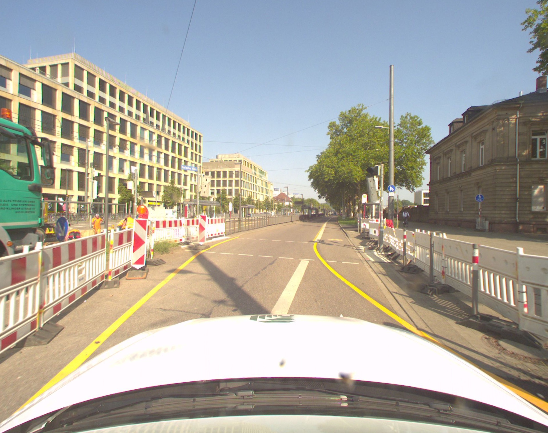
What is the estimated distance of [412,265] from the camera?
26.0 ft

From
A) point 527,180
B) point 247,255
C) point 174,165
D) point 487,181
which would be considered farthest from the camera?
point 174,165

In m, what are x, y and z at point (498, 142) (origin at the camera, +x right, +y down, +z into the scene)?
(17.37, -5.70, 21.38)

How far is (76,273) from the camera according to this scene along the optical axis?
4.00 m

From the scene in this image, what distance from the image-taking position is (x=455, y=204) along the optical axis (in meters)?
28.9

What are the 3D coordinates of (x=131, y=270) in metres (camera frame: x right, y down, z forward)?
(-3.30, 1.24, 6.24)

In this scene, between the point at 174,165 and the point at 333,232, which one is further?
the point at 174,165

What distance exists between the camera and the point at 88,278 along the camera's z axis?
4420mm

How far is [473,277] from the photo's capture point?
4.57 metres

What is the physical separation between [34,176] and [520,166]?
28059 mm

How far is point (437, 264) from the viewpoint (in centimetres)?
598

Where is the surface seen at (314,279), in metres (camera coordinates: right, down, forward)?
(0.97, 1.52, 6.73)

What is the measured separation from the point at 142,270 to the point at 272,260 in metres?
4.17

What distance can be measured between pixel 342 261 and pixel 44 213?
8151 mm

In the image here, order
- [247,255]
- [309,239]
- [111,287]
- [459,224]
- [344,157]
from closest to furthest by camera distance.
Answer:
[111,287], [247,255], [309,239], [459,224], [344,157]

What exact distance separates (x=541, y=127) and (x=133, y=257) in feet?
93.3

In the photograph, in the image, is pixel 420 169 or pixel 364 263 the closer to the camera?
pixel 364 263

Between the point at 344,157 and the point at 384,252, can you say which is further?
the point at 344,157

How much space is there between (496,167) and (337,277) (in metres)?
22.1

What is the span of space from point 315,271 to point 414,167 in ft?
123

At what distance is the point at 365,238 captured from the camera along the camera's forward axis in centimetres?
1735

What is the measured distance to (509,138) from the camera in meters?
21.2

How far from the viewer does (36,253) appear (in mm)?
4650
